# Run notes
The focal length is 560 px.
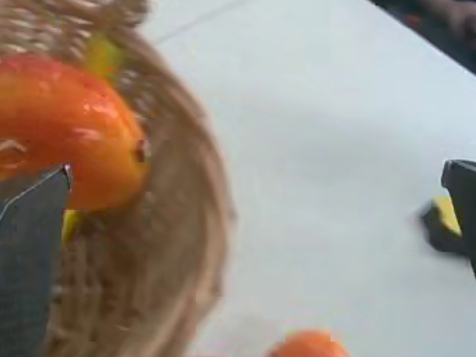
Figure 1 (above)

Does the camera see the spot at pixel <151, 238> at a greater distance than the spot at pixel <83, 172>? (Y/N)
Y
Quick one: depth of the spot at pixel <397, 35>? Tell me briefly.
Roughly 0.640 m.
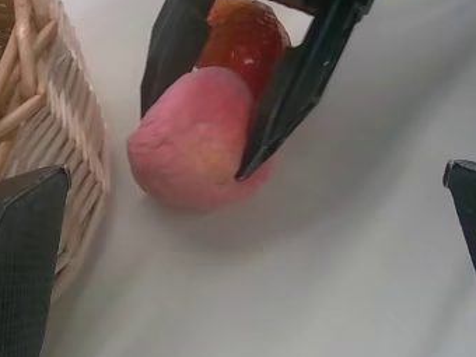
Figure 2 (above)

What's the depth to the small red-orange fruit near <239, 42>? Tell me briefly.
Roughly 0.228 m.
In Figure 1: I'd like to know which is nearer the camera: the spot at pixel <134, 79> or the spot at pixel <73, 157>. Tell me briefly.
The spot at pixel <73, 157>, by the look of it.
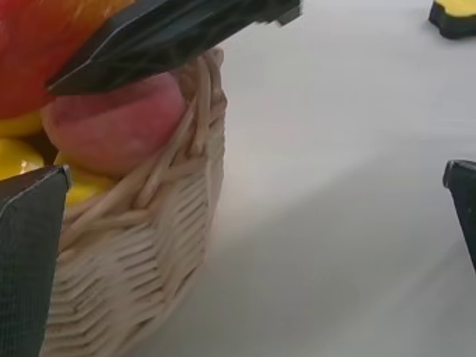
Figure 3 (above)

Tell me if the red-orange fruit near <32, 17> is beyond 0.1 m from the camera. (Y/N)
Y
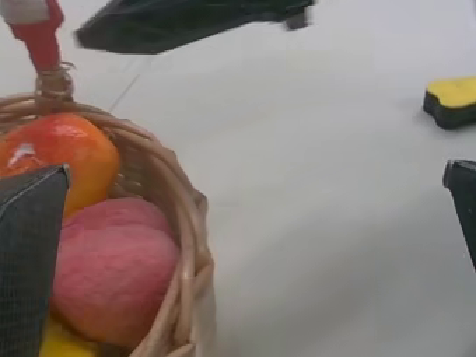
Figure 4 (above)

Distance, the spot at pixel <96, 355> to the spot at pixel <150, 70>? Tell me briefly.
They're about 0.319 m apart.
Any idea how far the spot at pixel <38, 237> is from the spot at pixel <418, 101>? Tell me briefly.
About 0.403 m apart.
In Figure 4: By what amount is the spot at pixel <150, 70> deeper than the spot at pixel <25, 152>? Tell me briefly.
0.242 m more distance.
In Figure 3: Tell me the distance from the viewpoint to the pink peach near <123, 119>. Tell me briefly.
The depth is 0.194 m.
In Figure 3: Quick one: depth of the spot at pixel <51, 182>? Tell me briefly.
Roughly 0.091 m from the viewpoint.
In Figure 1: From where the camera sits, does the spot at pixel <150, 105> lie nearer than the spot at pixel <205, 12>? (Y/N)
Y
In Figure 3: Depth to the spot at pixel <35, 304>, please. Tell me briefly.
0.080 m or so.
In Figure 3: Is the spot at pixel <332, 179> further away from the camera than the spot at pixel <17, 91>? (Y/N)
Y
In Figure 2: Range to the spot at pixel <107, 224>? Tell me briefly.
About 0.253 m from the camera.
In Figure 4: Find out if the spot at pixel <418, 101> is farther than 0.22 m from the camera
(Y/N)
Y
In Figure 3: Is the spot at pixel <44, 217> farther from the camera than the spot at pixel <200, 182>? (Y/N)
N
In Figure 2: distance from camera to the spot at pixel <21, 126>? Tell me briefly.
Maybe 0.159 m.
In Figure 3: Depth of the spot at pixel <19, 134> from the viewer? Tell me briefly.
That's 0.250 m.
